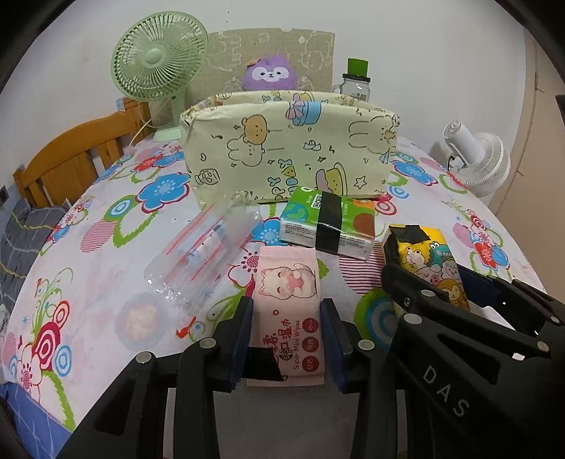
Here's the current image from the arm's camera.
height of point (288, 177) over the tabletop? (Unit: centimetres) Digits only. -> 3.1
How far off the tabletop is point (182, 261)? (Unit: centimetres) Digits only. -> 2.2
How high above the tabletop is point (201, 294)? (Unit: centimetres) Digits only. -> 0.0
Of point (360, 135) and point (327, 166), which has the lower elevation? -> point (327, 166)
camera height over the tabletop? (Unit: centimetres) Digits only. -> 12.3
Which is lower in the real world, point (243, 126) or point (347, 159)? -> point (347, 159)
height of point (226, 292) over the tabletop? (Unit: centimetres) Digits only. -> 0.0
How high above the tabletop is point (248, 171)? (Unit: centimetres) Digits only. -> 4.2
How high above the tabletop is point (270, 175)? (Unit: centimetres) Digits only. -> 3.5
